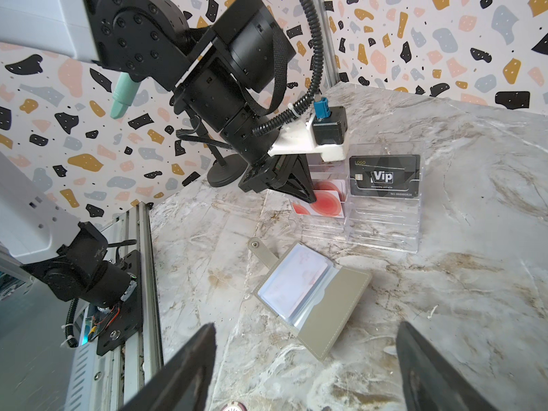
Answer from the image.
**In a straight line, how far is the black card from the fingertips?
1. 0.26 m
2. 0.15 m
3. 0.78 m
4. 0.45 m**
1

